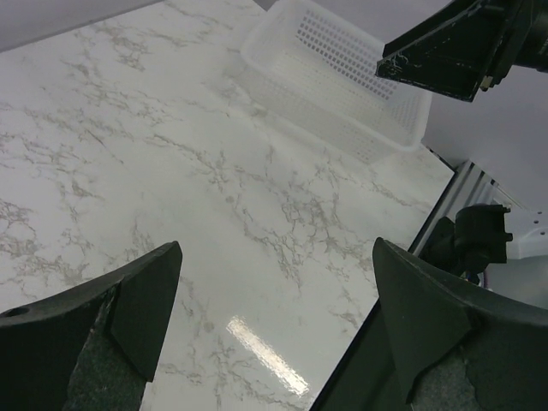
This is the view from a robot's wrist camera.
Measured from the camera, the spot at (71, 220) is 17.5 in away.
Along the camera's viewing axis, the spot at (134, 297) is 4.0 in out.
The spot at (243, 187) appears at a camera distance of 21.8 in.
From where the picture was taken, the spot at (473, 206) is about 20.3 in away.
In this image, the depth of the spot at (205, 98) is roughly 24.2 in.
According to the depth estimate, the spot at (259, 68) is 21.8 in from the camera.
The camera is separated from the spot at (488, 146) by 29.0 in.
